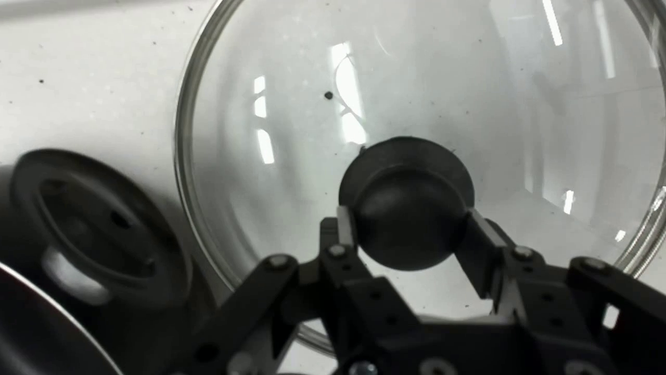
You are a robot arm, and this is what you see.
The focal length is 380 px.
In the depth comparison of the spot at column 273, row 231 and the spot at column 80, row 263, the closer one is the spot at column 80, row 263.
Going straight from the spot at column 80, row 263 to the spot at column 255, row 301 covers 96 millimetres.
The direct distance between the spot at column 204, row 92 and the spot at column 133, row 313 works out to 133 millimetres.
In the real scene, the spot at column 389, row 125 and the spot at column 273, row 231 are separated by 107 millimetres, point to point.
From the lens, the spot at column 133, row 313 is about 189 millimetres away.
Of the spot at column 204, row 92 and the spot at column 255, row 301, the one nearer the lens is the spot at column 255, row 301.
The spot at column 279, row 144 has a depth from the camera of 243 millimetres.
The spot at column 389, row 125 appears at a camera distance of 230 millimetres.
